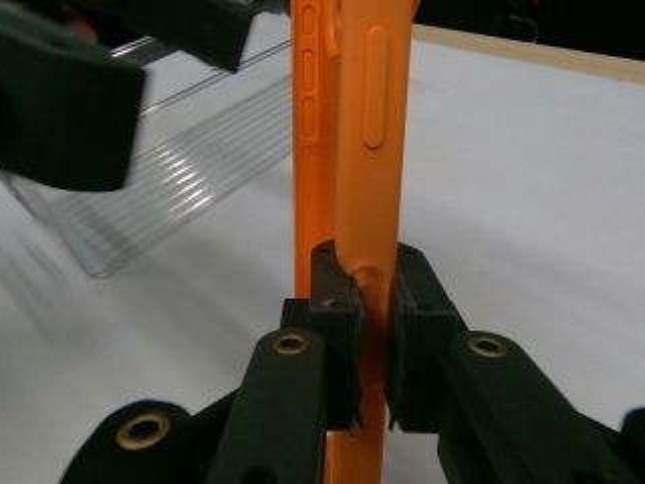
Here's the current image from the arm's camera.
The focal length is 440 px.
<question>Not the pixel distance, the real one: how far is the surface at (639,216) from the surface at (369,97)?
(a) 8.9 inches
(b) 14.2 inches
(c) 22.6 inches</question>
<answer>a</answer>
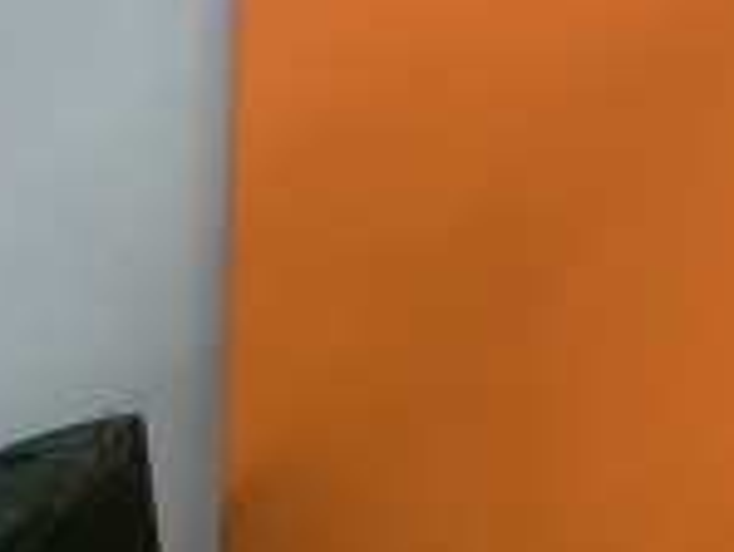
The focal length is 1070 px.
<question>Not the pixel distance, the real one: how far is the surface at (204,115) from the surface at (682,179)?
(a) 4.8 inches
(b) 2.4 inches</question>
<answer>b</answer>
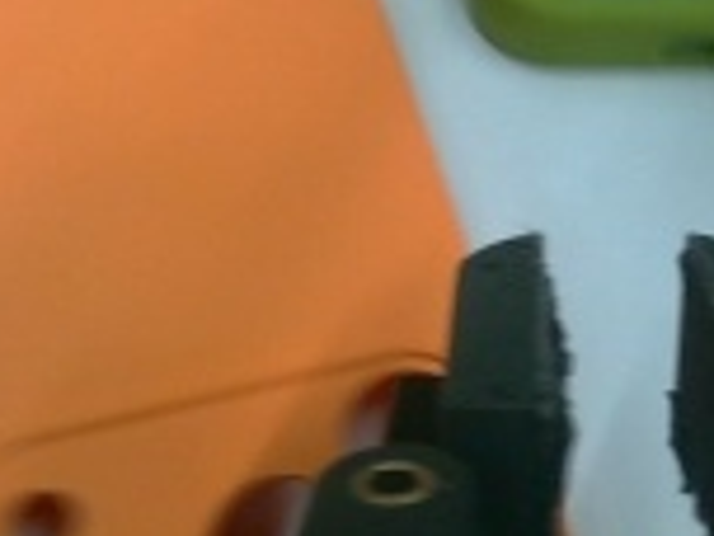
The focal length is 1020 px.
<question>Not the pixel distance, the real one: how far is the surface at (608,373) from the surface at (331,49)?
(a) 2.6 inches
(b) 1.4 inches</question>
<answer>a</answer>
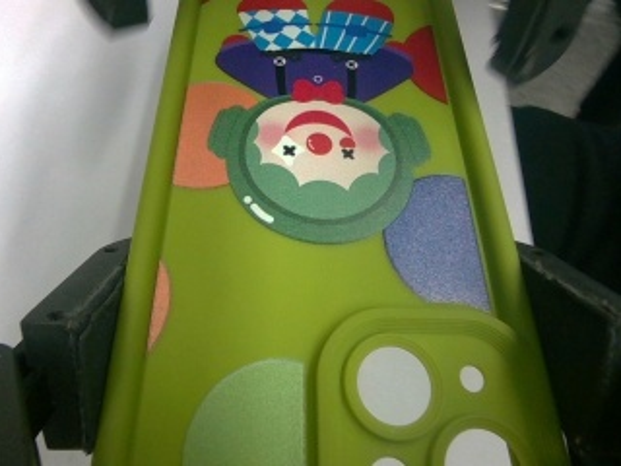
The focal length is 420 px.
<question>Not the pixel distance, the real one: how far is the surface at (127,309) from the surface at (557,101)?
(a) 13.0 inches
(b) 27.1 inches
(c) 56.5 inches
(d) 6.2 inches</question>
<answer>c</answer>
